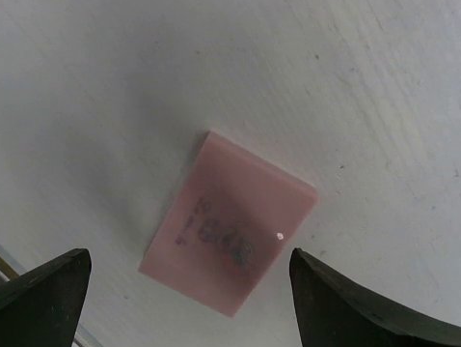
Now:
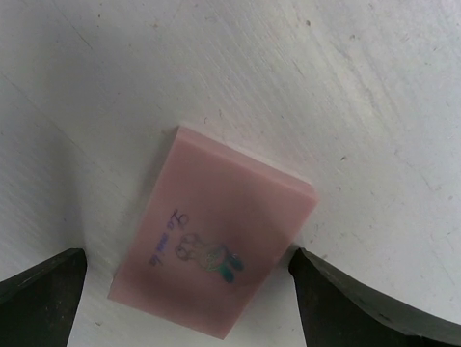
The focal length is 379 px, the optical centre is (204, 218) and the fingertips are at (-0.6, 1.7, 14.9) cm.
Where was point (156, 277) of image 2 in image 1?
[179, 255]
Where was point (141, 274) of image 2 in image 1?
[167, 251]
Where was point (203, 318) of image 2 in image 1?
[215, 296]
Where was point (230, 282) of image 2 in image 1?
[241, 265]
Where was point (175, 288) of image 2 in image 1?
[194, 266]
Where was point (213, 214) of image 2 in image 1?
[231, 204]
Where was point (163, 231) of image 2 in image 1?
[189, 215]
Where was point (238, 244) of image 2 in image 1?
[250, 232]
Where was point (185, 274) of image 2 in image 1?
[204, 254]
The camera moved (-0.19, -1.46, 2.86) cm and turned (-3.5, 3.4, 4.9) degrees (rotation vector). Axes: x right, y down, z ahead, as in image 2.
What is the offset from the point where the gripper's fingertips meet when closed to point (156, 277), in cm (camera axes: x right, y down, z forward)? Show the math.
In image 1: (179, 255)
Lens distortion: small
Corrected for the turn = (179, 255) rotated by (3.5, -3.4, -4.9) degrees = (159, 235)
Parallax in y = 235 - 277 = -42 px
Pixels from centre = 235 - 218 = 17 px
Depth = (focal length × move down - pixels from centre × move ahead) / parallax = (379 × (-1.46) - 17 × 2.86) / (-42) = (-553.34 - 48.62) / (-42) = -601.96 / (-42) = 14.3 cm
Right of the camera = (x - centre x) × depth / focal length = (156 - 204) × 14.3 / 379 = -1.8 cm
Down from the camera = (y - centre y) × depth / focal length = (277 - 218) × 14.3 / 379 = 2.2 cm
From the fingertips = (right, down, depth) - fingertips = (-1.8, 2.2, 14.3) - (-0.6, 1.7, 14.9) = (-1.2, 0.5, -0.6) cm
Between the fingers? yes
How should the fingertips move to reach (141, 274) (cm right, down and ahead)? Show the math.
In image 1: (167, 251)
Lens distortion: small
Corrected for the turn = (167, 251) rotated by (3.5, -3.4, -4.9) degrees = (146, 232)
Parallax in y = 232 - 274 = -42 px
Pixels from centre = 232 - 218 = 14 px
Depth = (focal length × move down - pixels from centre × move ahead) / parallax = (379 × (-1.46) - 14 × 2.86) / (-42) = (-553.34 - 40.04) / (-42) = -593.38 / (-42) = 14.1 cm
Right of the camera = (x - centre x) × depth / focal length = (141 - 204) × 14.1 / 379 = -2.3 cm
Down from the camera = (y - centre y) × depth / focal length = (274 - 218) × 14.1 / 379 = 2.1 cm
From the fingertips = (right, down, depth) - fingertips = (-2.3, 2.1, 14.1) - (-0.6, 1.7, 14.9) = (-1.7, 0.4, -0.8) cm
Between the fingers? yes
